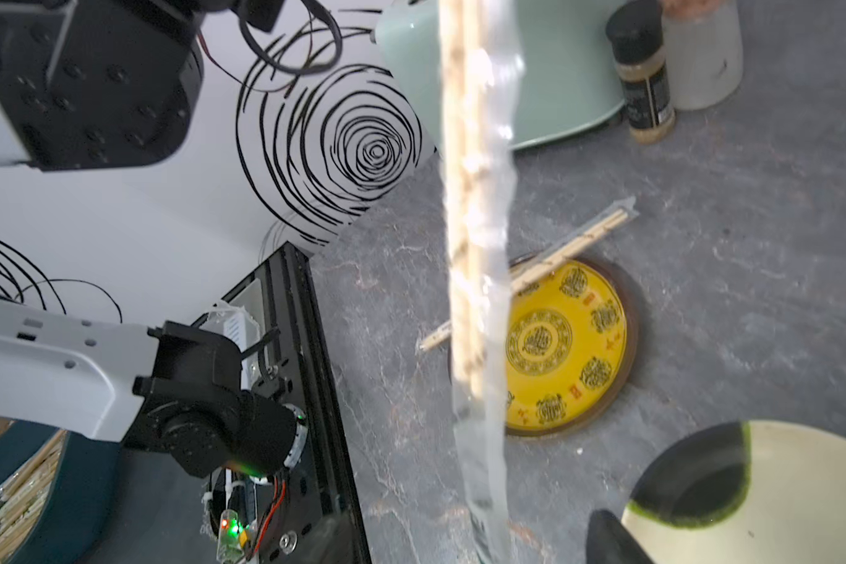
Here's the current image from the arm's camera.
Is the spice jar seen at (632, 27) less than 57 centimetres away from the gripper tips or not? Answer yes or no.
Yes.
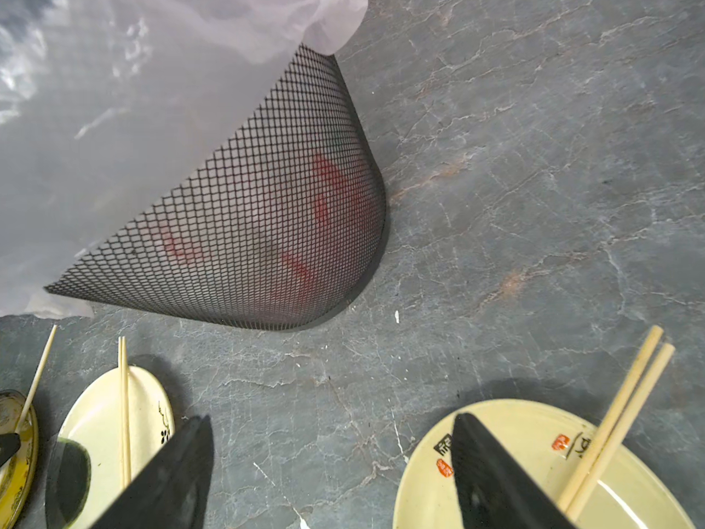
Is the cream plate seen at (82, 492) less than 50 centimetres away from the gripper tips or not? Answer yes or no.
Yes.
